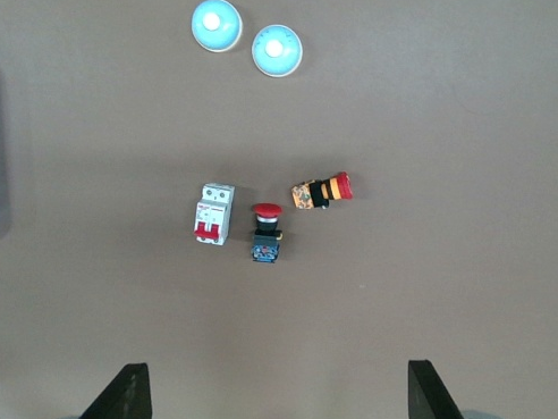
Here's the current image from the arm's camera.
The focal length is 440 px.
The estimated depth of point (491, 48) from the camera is 21.4 inches.
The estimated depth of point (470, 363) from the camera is 25.7 inches.
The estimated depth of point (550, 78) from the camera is 21.4 inches.
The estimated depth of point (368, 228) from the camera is 24.3 inches.
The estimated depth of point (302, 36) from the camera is 22.3 inches.
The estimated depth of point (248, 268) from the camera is 25.7 inches.
